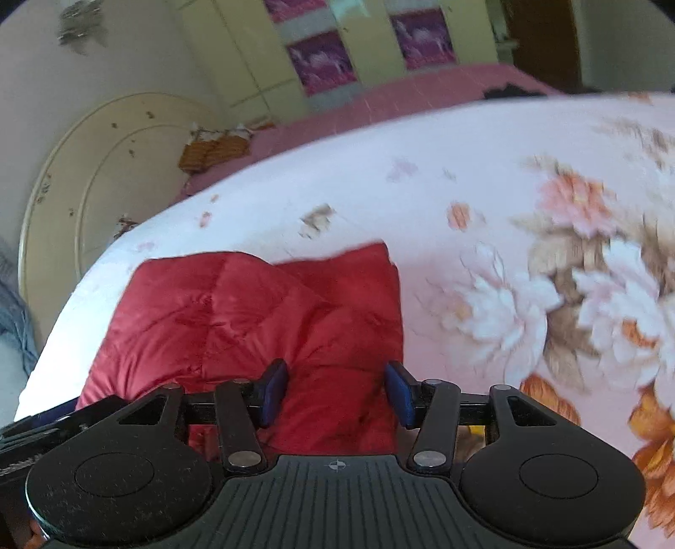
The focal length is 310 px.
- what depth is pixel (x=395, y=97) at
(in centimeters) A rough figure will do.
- 126cm.
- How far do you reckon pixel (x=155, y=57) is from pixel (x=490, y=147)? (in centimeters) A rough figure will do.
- 172cm.
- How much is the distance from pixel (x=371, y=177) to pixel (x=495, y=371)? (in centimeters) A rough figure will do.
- 23cm.
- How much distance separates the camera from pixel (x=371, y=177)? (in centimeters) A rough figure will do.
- 32cm.
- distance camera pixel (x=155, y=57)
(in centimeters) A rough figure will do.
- 108cm.
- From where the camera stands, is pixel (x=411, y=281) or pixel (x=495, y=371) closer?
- Pixel (x=495, y=371).
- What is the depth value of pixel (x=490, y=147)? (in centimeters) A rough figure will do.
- 28cm.
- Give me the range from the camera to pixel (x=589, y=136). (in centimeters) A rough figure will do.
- 25cm.
